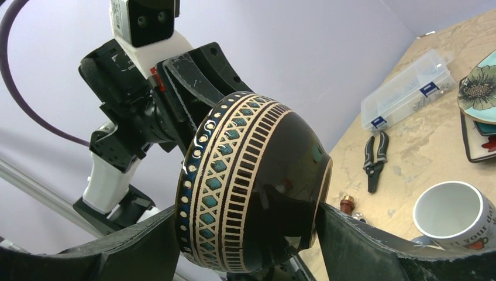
Query: What distance lies between the pale blue mug at column 456, row 217 and the tips of the gripper? Roughly is fine. Tell me briefly.
Result: About 0.27 metres.
Query: How far would the fingers have to move in a straight line to touch the dark brown bowl at column 257, row 187? Roughly is fine. Tell me briefly.
Result: 0.04 metres, roughly.
